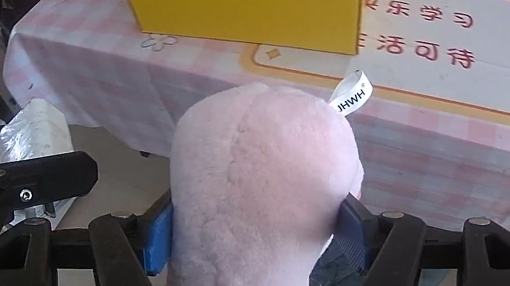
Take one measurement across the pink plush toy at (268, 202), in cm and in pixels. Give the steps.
True size ≈ 5.2 cm
Opposite edges: (171, 196), (339, 207)
Size in the image = √((339 − 171)² + (207 − 196)²) = 168 px
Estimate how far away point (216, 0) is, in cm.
36.0
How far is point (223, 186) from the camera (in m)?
0.112
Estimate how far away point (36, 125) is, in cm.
17.0
